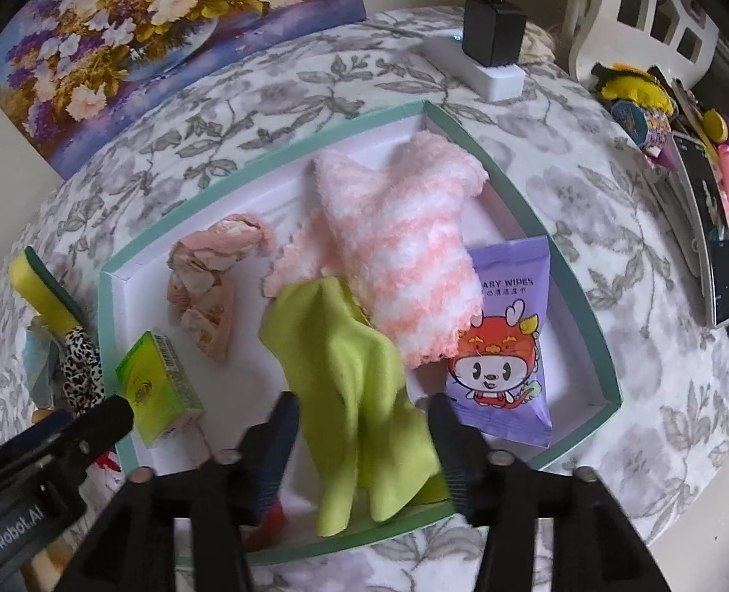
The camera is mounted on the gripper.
### From the camera, how far is the spot at [220, 251]? Tell me briefly.
The camera is 6.0 in from the spot at [220, 251].

### From the camera, how far is the spot at [416, 83]? Tell me briefly.
The camera is 9.4 in from the spot at [416, 83].

### From the camera, how far is the spot at [512, 447]? Tell me briefly.
The camera is 5.3 in from the spot at [512, 447].

### From the camera, how far is the spot at [370, 212]? Tell me briefly.
The camera is 5.3 in from the spot at [370, 212].

### From the camera, how far is the spot at [531, 271]? Tell me briefly.
The camera is 5.3 in from the spot at [531, 271].

### From the camera, how far is the spot at [575, 279]? Tell me briefly.
The camera is 5.2 in from the spot at [575, 279].

### Please verify whether the lens is less than 10 in from the spot at [403, 269]. Answer yes or no.
Yes

### Please estimate how far the spot at [512, 447] lies from the spot at [416, 83]. Tell me briefly.
It comes to 11.9 in.

